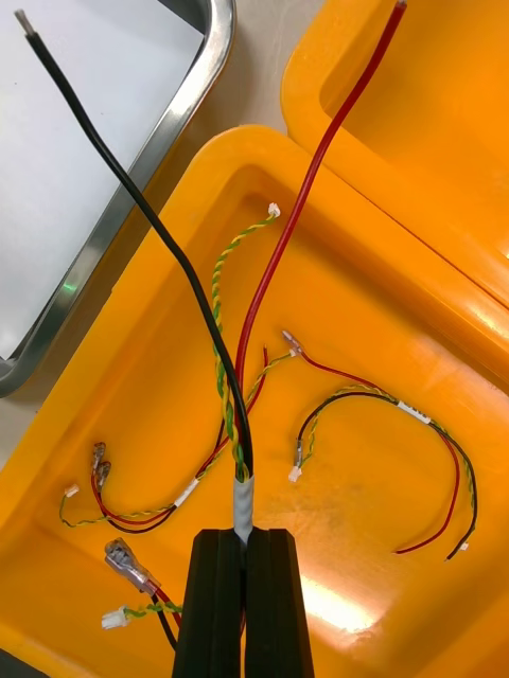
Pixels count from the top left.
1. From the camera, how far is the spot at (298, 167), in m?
Roughly 0.17 metres.
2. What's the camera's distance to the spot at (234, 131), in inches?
About 6 inches from the camera.
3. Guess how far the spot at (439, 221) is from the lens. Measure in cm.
Roughly 17 centimetres.
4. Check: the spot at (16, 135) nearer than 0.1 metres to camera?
no
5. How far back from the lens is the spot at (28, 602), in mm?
It's about 250 millimetres away.
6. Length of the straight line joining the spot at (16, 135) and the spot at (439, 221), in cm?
approx 22 centimetres
